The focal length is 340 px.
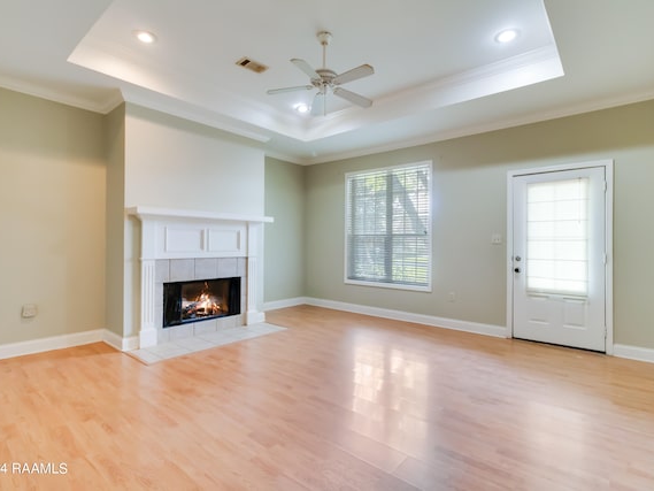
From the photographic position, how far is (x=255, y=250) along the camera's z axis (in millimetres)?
5042

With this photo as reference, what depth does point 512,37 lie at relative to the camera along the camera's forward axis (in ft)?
9.83

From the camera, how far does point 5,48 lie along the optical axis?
9.76 ft

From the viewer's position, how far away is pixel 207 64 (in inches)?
143

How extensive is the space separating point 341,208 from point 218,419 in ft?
14.3

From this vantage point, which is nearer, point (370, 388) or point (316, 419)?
point (316, 419)

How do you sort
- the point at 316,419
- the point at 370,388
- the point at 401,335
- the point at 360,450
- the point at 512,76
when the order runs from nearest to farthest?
the point at 360,450 → the point at 316,419 → the point at 370,388 → the point at 512,76 → the point at 401,335

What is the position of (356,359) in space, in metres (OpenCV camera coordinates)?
(0.31, 1.18, 3.48)

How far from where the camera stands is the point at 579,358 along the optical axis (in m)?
3.52

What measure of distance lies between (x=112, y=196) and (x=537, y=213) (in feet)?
16.8

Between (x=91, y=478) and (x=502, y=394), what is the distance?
2.76m

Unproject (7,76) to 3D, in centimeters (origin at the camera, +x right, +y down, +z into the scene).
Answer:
(-320, -170, 343)

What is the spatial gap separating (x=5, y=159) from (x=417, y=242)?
5.07 metres

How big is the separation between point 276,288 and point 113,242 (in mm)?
2811

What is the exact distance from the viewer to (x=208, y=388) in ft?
9.15

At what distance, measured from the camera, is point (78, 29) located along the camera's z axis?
2736 millimetres

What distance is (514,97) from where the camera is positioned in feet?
11.8

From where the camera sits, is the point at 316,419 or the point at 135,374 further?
the point at 135,374

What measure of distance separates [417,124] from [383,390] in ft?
11.1

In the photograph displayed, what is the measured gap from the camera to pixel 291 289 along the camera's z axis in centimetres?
642

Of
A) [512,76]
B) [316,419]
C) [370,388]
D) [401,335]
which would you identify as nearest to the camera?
[316,419]

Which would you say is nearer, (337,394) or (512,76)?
(337,394)

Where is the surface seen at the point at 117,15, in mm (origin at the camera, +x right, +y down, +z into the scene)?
(-1758, -1935, 2860)
